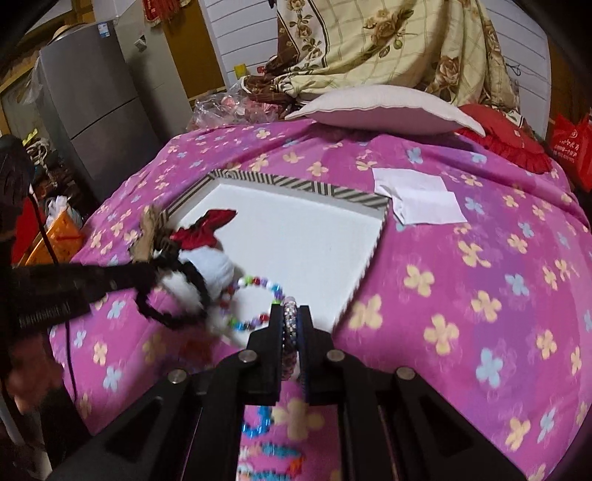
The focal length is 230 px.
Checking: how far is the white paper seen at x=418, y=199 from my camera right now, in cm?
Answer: 27.7 cm.
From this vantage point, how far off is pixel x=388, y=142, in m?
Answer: 0.388 m.
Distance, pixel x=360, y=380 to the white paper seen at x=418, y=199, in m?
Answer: 0.295 m.
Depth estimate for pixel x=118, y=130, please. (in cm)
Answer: 93.6 cm.
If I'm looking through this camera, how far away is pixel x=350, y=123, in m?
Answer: 0.418 m.
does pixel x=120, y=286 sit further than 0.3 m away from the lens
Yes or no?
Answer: No.
